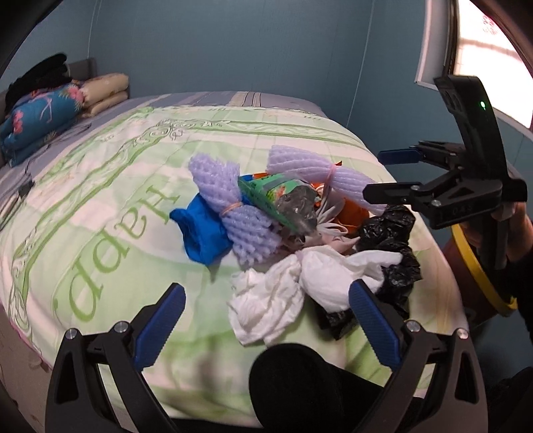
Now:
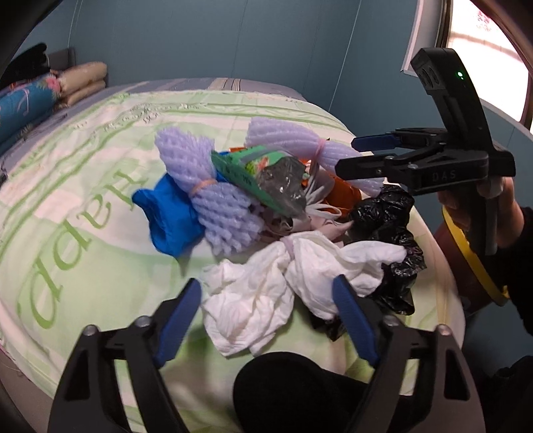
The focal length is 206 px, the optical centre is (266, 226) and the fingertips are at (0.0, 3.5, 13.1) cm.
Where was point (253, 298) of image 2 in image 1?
[268, 298]
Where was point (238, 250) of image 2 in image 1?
[260, 261]
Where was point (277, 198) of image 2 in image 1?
[293, 218]
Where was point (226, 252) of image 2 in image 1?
[250, 262]
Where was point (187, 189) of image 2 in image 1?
[218, 209]
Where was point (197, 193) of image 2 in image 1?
[226, 213]
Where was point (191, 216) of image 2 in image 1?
[221, 232]
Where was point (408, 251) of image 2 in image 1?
[404, 262]
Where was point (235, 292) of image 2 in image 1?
[255, 293]
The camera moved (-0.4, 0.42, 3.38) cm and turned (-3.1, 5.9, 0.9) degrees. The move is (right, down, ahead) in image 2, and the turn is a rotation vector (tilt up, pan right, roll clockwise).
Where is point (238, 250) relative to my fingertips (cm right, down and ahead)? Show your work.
Match in image 1: (260, 261)
Lens distortion: small
With the camera's turn undone = (260, 261) rotated by (3.1, -5.9, -0.9) degrees = (239, 250)
Disparity in x = 239 - 238 = 1 px, too small to triangulate
Estimated depth ~ 14.2 cm
Right of the camera = (x - centre x) * depth / focal length = (238 - 266) * 14.2 / 206 = -1.9 cm
Down from the camera = (y - centre y) * depth / focal length = (250 - 226) * 14.2 / 206 = 1.7 cm
From the fingertips = (right, down, depth) - fingertips = (-1.9, 1.7, 14.2) - (0.0, 3.5, 13.1) = (-1.9, -1.8, 1.1) cm
Would the fingertips close on that exact spot? no
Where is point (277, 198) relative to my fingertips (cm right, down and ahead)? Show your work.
Match in image 1: (293, 218)
Lens distortion: small
With the camera's turn undone = (293, 218) rotated by (3.1, -5.9, -0.9) degrees = (271, 207)
Disparity in y = 207 - 198 = 9 px, too small to triangulate
Estimated depth ~ 13.5 cm
Right of the camera = (x - centre x) * depth / focal length = (277 - 266) * 13.5 / 206 = 0.7 cm
Down from the camera = (y - centre y) * depth / focal length = (198 - 226) * 13.5 / 206 = -1.8 cm
From the fingertips = (right, down, depth) - fingertips = (0.7, -1.8, 13.5) - (0.0, 3.5, 13.1) = (0.7, -5.3, 0.4) cm
Would the fingertips close on that exact spot? no
